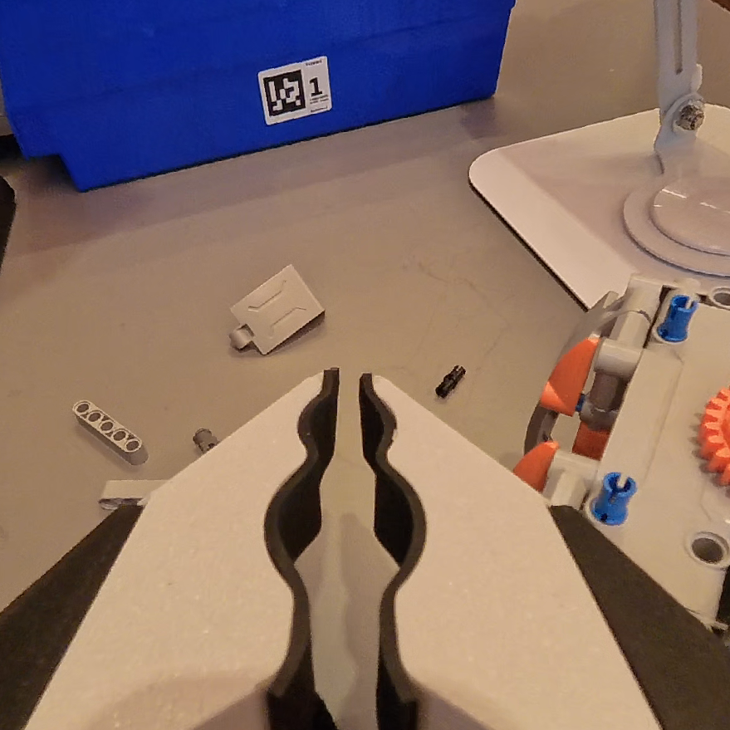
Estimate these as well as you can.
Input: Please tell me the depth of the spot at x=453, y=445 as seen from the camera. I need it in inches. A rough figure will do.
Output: Roughly 4 inches.
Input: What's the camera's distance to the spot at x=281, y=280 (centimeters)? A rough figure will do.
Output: Roughly 29 centimeters.
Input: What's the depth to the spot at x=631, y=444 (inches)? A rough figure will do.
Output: Roughly 5 inches.
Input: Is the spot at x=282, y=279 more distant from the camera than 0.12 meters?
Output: Yes.
